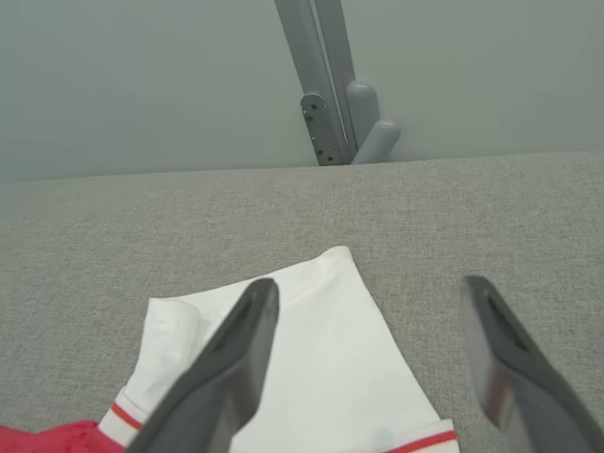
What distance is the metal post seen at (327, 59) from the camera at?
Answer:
Close to 590 mm.
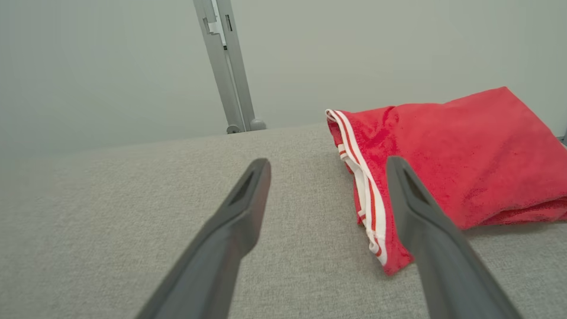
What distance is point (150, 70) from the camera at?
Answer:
Close to 722 mm.
